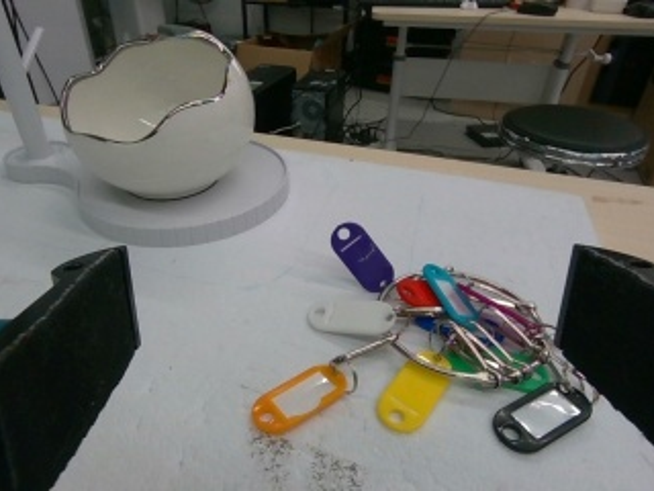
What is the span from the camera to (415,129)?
7.448 feet

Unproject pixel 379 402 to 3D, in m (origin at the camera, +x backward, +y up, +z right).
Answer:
(-0.205, -0.072, 0.023)

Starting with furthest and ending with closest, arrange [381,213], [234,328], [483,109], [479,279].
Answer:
[483,109], [381,213], [479,279], [234,328]

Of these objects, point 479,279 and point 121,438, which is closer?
point 121,438

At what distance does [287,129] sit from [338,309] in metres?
1.617

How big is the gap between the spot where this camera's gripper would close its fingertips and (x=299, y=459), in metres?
0.107

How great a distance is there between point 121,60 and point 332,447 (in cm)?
31.6

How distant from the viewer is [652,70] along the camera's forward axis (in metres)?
2.002

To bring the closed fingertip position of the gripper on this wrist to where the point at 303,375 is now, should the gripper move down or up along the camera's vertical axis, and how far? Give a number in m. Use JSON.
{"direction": "down", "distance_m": 0.056}

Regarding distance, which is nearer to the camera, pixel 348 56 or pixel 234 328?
pixel 234 328

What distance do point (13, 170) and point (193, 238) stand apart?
0.197 meters

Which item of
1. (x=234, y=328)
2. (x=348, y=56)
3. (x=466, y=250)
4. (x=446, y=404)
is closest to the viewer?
(x=446, y=404)

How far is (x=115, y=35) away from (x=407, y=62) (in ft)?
6.083

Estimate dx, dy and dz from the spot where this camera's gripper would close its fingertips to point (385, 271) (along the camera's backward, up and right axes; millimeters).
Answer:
(-152, -9, 32)

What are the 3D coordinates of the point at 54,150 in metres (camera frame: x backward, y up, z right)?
(-0.382, 0.086, -0.246)

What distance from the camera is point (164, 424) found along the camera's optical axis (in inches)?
7.46

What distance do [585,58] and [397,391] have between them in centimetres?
206.6

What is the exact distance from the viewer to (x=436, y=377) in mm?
215

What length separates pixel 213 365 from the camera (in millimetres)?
218

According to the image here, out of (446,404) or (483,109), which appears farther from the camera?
(483,109)

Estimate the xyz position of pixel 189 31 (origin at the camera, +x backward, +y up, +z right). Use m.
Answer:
(-0.311, 0.153, -0.099)

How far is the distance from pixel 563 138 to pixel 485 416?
0.963m

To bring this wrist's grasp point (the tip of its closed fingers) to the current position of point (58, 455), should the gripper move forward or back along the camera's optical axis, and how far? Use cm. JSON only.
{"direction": "back", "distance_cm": 5.2}

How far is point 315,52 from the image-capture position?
2.406 meters

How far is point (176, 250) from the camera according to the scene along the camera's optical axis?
29.4cm

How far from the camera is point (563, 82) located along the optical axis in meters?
1.673

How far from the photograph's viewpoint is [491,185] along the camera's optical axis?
39.1cm
